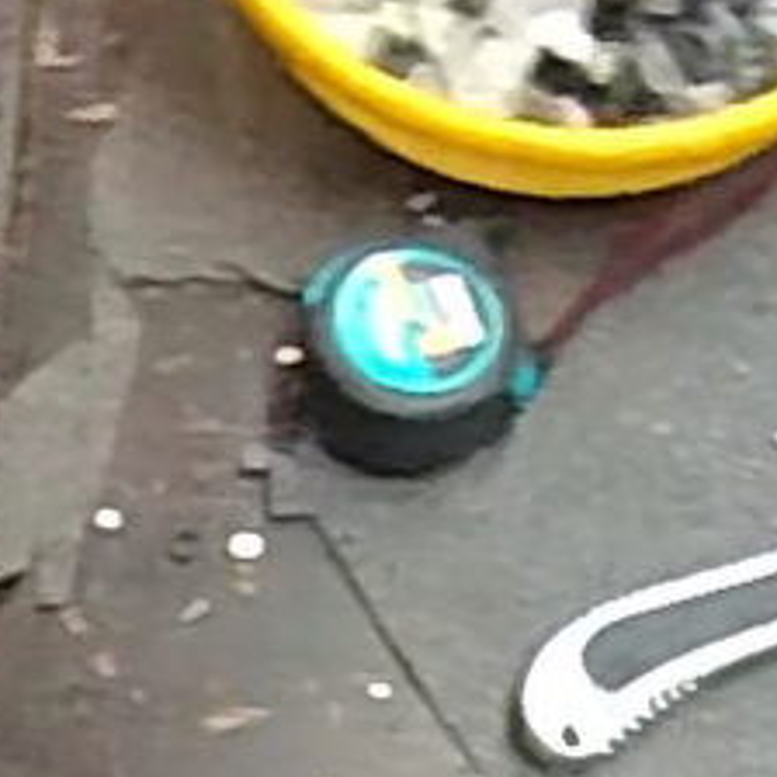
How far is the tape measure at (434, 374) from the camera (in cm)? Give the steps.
Opposite edges: (299, 363), (539, 364)
Physical size: about 6.9 cm
Size in the image = sqrt((539 - 299)^2 + (364 - 363)^2) = 240 px
Focal length: about 2080 px
Distance from the camera = focal length * physical size / size in the image = 2080 * 6.9 / 240 = 59.8 cm
